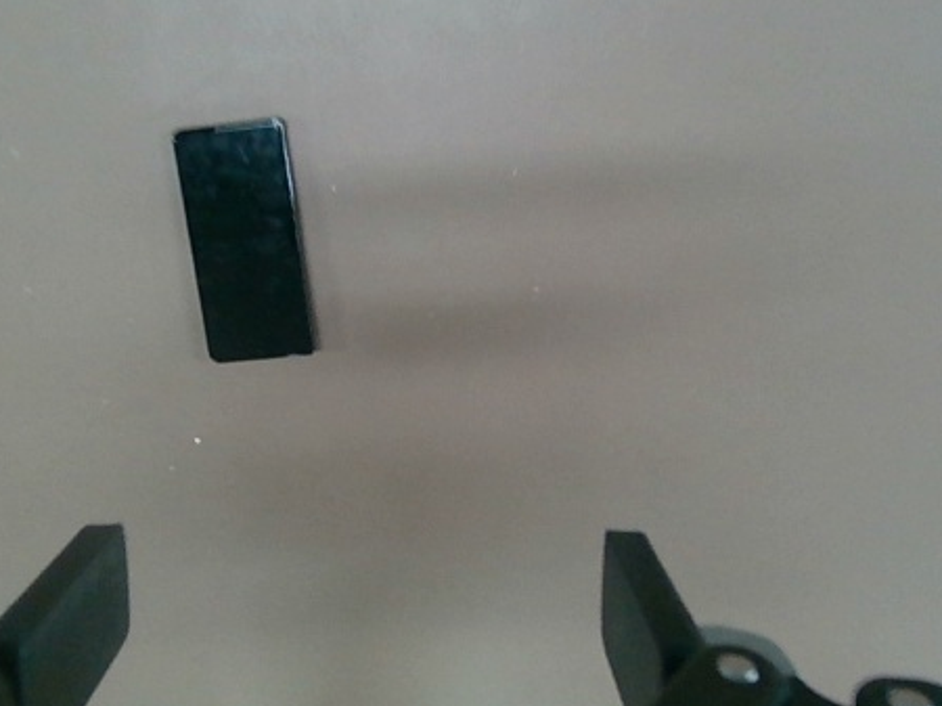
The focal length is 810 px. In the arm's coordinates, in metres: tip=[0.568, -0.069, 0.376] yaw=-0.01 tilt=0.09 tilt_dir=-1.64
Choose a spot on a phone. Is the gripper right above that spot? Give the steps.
Phone: at (237, 183)
Where the gripper would land: (406, 227)
Gap right in the image ≈ -0.107 m
Gap up in the image ≈ 0.032 m
Image right, in the arm's axes = (cos(yaw), sin(yaw)) = (cos(-0.01), sin(-0.01)) = (1.000, -0.010)
Image up, in the arm's axes = (-sin(yaw), cos(yaw)) = (0.010, 1.000)
Move = gap right × image right + gap up × image up = -0.107 × (1.000, -0.010) + 0.032 × (0.010, 1.000) = (-0.107, 0.033) m
New position = tip + move = (0.568, -0.069) + (-0.107, 0.033) = (0.461, -0.036) m
Length of the move = √((-0.107)² + 0.033²) = 0.112 m
Lined up (within 0.02 m)? 0.112 ≥ 0.02, so no
